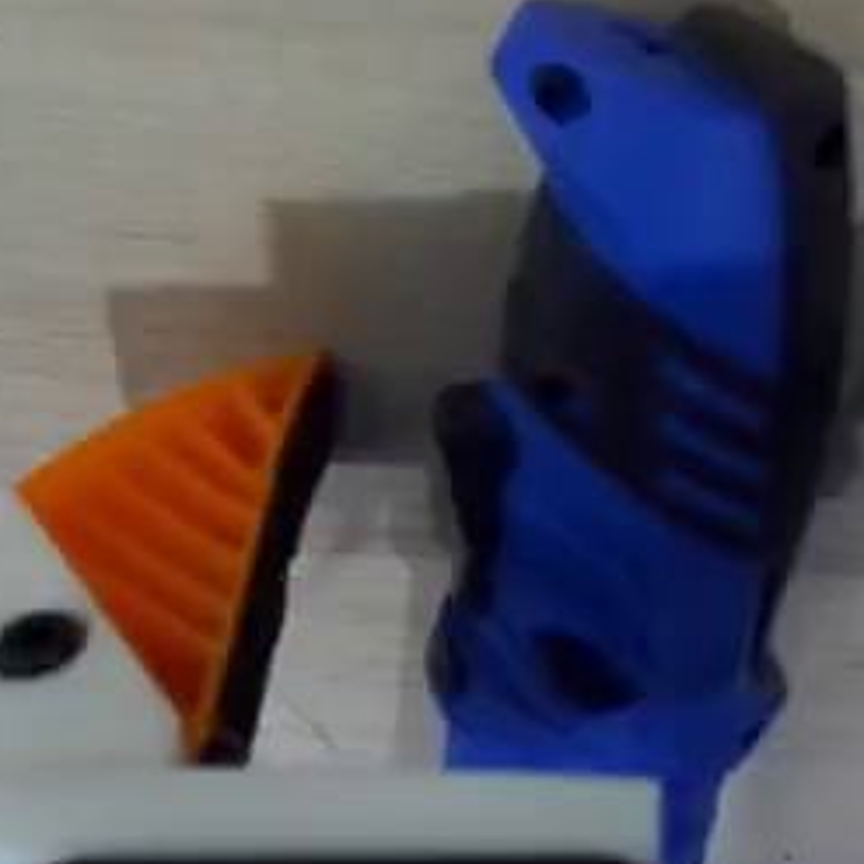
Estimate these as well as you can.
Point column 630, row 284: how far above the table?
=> 0.034 m
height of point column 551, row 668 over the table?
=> 0.038 m
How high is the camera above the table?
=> 0.170 m
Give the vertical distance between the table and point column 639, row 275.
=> 0.034 m
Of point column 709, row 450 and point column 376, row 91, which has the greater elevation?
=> point column 709, row 450
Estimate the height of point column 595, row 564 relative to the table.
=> 0.036 m
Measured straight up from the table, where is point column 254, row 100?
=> 0.000 m
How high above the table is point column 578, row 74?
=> 0.030 m
